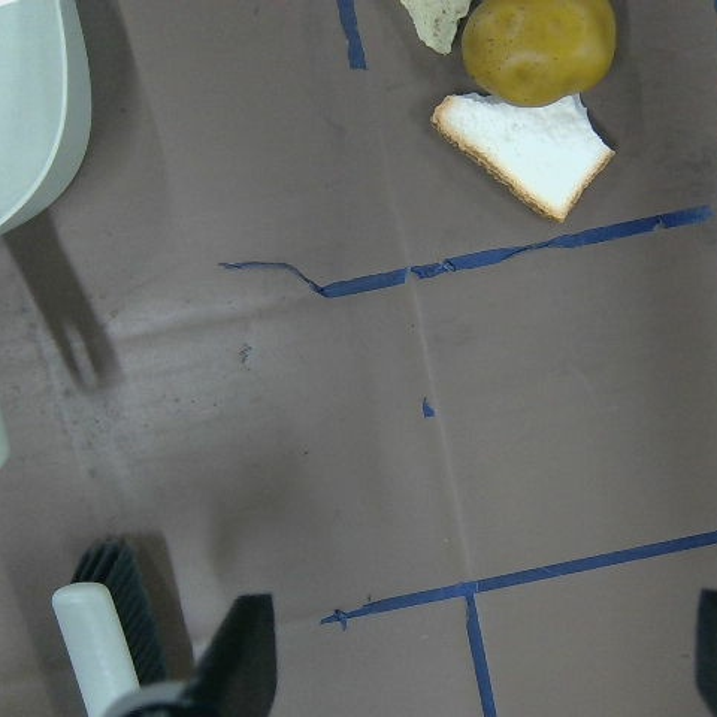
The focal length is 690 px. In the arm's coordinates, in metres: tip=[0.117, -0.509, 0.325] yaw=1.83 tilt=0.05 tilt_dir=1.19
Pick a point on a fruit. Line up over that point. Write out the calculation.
Fruit: pixel (534, 53)
Where the gripper would land: (431, 375)
Error right in the picture ≈ 0.060 m
Error up in the picture ≈ 0.196 m
Picture right, in the arm's axes = (cos(yaw), sin(yaw)) = (cos(1.83), sin(1.83)) = (-0.256, 0.967)
Picture up, in the arm's axes = (-sin(yaw), cos(yaw)) = (-0.967, -0.256)
Move = error right × picture right + error up × picture up = 0.060 × (-0.256, 0.967) + 0.196 × (-0.967, -0.256) = (-0.205, 0.008) m
New position = tip + move = (0.117, -0.509) + (-0.205, 0.008) = (-0.088, -0.501) m
Length of the move = √((-0.205)² + 0.008²) = 0.205 m
Lined up to begin with (within 0.02 m)? 0.205 ≥ 0.02, so no
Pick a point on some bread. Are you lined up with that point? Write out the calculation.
Bread: pixel (545, 153)
Where the gripper would land: (431, 375)
Error right in the picture ≈ 0.076 m
Error up in the picture ≈ 0.146 m
Picture right, in the arm's axes = (cos(yaw), sin(yaw)) = (cos(1.83), sin(1.83)) = (-0.256, 0.967)
Picture up, in the arm's axes = (-sin(yaw), cos(yaw)) = (-0.967, -0.256)
Move = error right × picture right + error up × picture up = 0.076 × (-0.256, 0.967) + 0.146 × (-0.967, -0.256) = (-0.161, 0.036) m
New position = tip + move = (0.117, -0.509) + (-0.161, 0.036) = (-0.044, -0.473) m
Length of the move = √((-0.161)² + 0.036²) = 0.165 m
Lined up (within 0.02 m)? 0.165 ≥ 0.02, so no
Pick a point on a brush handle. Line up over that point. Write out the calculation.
Brush handle: pixel (91, 631)
Where the gripper would land: (431, 375)
Error right in the picture ≈ -0.227 m
Error up in the picture ≈ -0.155 m
Picture right, in the arm's axes = (cos(yaw), sin(yaw)) = (cos(1.83), sin(1.83)) = (-0.256, 0.967)
Picture up, in the arm's axes = (-sin(yaw), cos(yaw)) = (-0.967, -0.256)
Move = error right × picture right + error up × picture up = -0.227 × (-0.256, 0.967) + (-0.155) × (-0.967, -0.256) = (0.208, -0.180) m
New position = tip + move = (0.117, -0.509) + (0.208, -0.180) = (0.325, -0.689) m
Length of the move = √(0.208² + (-0.180)²) = 0.275 m
Lined up to begin with (within 0.02 m)? 0.275 ≥ 0.02, so no
